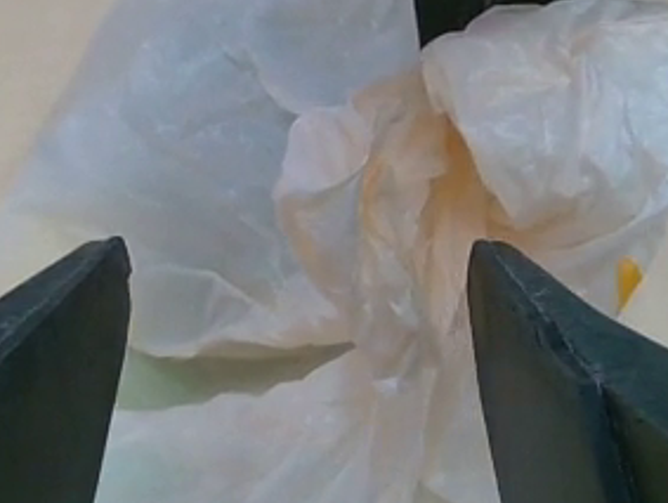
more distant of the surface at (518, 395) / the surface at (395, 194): surface at (395, 194)
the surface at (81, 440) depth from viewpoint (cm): 13
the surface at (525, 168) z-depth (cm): 15
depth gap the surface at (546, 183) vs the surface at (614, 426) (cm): 7
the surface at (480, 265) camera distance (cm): 14
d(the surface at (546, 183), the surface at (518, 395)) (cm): 5
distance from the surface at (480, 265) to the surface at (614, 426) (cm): 6
